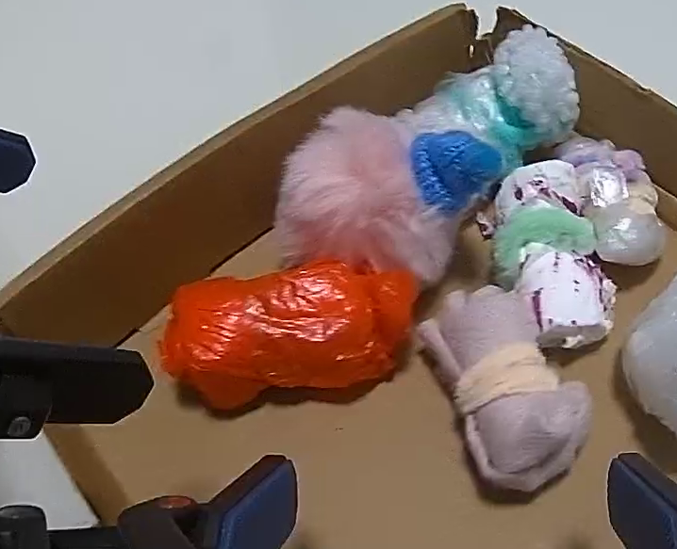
1. I'd like the distance from the camera to the spot at pixel [64, 415]. Answer in a sentence.
The picture puts the spot at pixel [64, 415] at a depth of 5.6 in.
2. I'd like the distance from the camera to the spot at pixel [107, 117]. Answer in a sentence.
The picture puts the spot at pixel [107, 117] at a depth of 13.4 in.
3. I'd like the distance from the camera to the spot at pixel [50, 519]. Answer in a sentence.
The picture puts the spot at pixel [50, 519] at a depth of 8.6 in.
